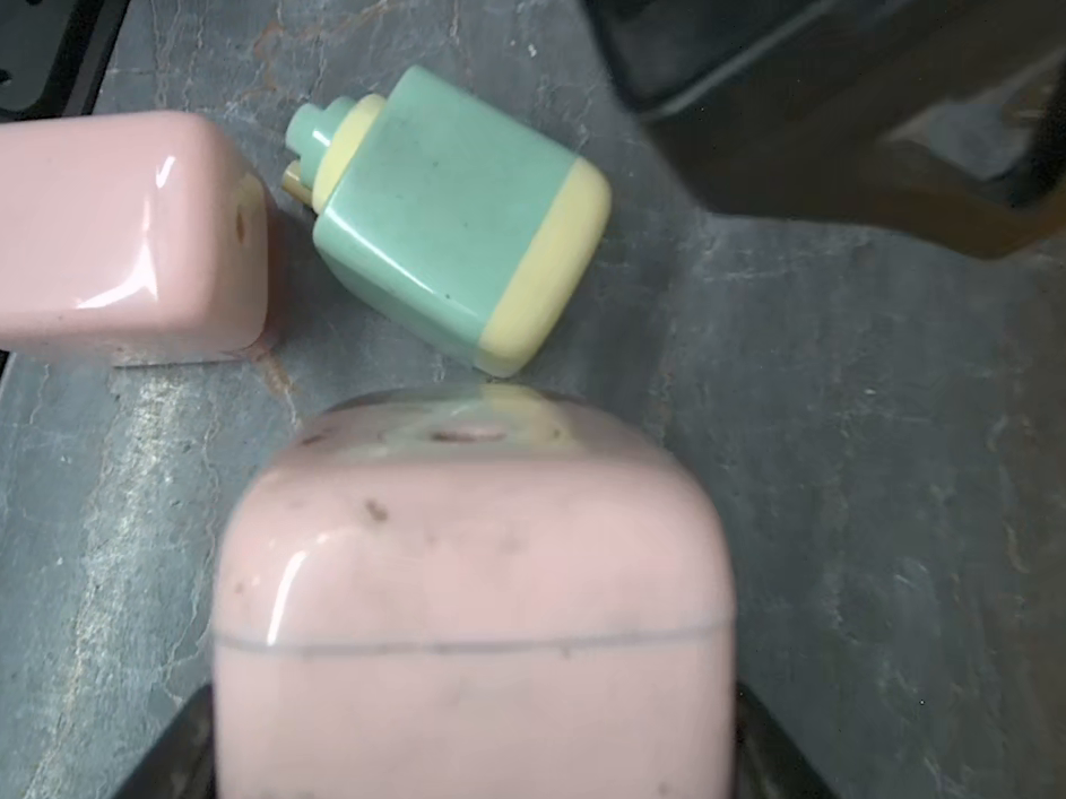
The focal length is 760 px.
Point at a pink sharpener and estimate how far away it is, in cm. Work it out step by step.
Position in the image: (473, 615)
Edge pixels: (213, 677), (734, 677)
Span in pixels = 734 − 213 = 521 px
True span ≈ 5.2 cm
Distance from the camera = focal length × true span / span in pixels = 760 × 5.2 / 521 = 7.6 cm
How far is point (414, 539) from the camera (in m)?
0.073
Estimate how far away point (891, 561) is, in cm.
25.1
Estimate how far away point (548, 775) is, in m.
0.071
